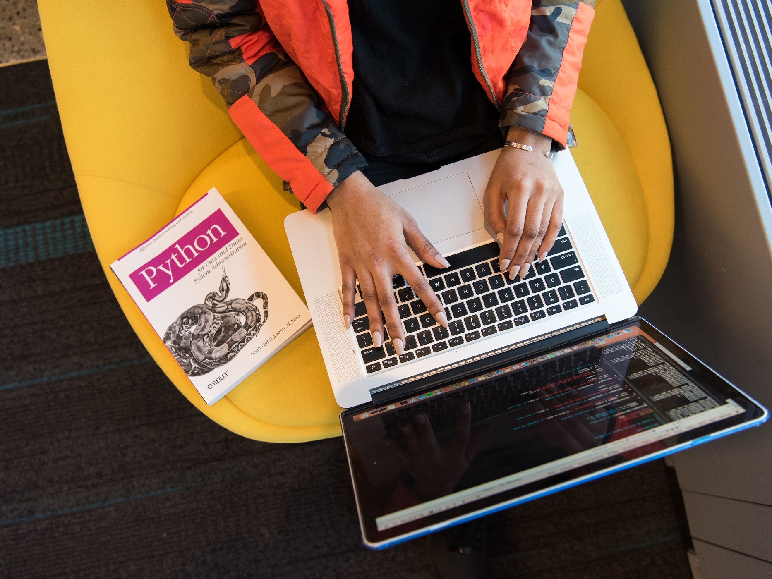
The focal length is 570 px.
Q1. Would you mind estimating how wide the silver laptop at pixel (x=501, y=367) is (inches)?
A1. 14.5 inches

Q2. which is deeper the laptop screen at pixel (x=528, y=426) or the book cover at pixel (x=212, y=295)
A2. the book cover

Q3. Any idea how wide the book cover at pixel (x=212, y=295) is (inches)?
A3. 7.7 inches

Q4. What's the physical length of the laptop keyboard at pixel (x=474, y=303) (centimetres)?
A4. 25.2 centimetres

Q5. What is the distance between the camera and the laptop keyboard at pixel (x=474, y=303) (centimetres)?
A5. 61.3 centimetres

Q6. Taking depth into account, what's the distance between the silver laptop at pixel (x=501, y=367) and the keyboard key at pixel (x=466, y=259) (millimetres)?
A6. 122 millimetres

